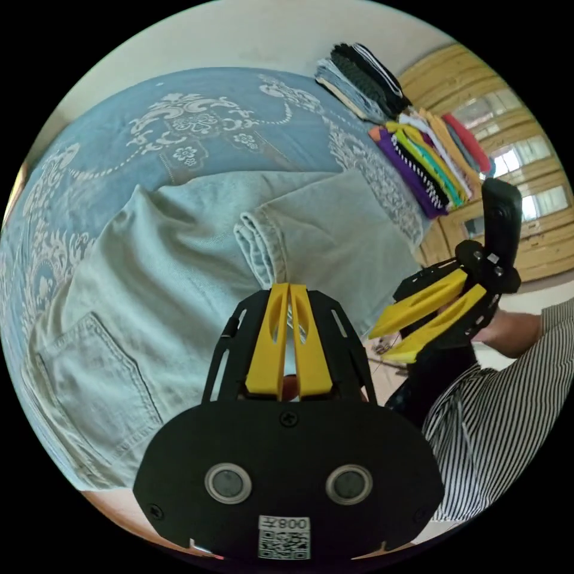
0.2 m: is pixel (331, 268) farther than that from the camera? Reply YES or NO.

YES

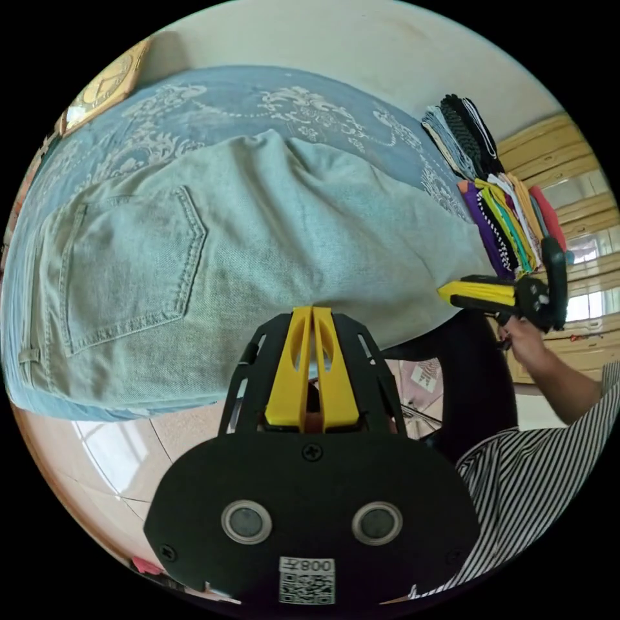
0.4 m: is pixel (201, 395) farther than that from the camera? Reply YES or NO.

NO

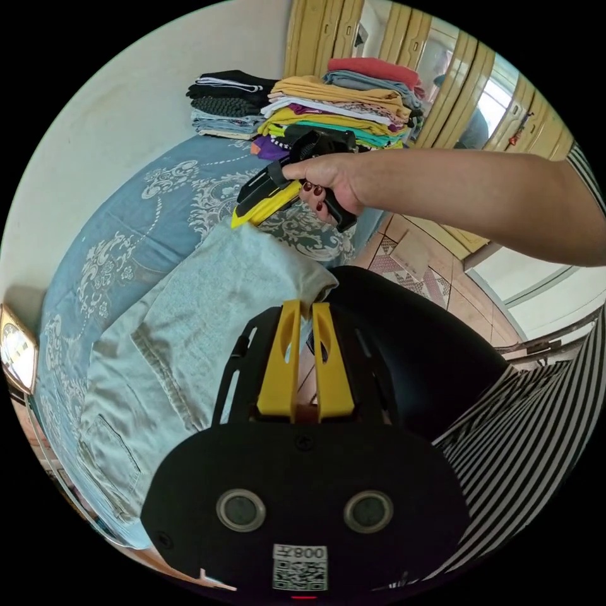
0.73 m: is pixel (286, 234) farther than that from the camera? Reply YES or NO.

NO

